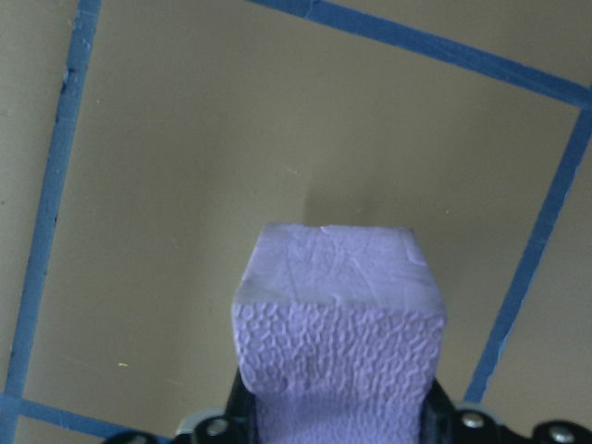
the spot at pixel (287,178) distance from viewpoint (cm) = 20.9
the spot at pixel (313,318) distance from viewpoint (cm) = 12.1
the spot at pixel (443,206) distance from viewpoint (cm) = 21.3
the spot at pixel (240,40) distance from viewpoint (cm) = 19.7
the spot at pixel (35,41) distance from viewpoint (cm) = 19.5
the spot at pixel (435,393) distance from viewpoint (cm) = 12.7
